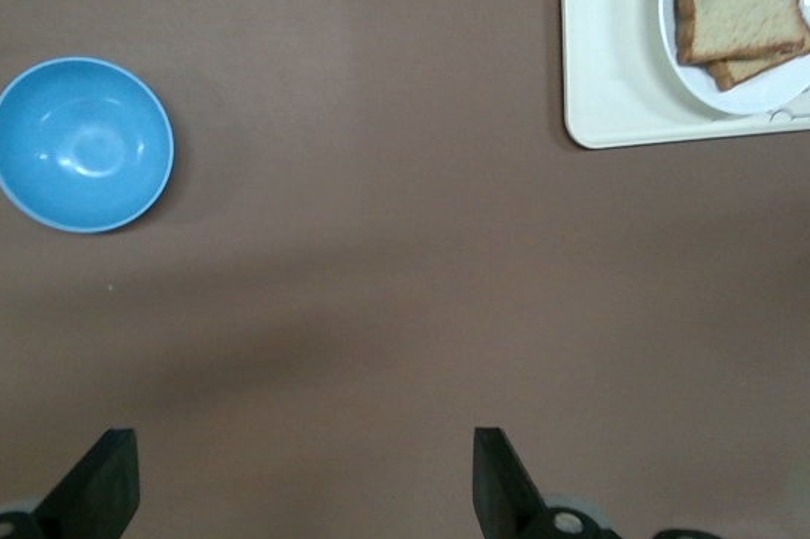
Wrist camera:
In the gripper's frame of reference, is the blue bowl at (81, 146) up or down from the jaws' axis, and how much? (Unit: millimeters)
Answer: 101 millimeters up
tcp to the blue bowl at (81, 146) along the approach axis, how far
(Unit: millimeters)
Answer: roughly 318 millimeters
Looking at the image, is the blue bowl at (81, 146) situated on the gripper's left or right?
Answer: left
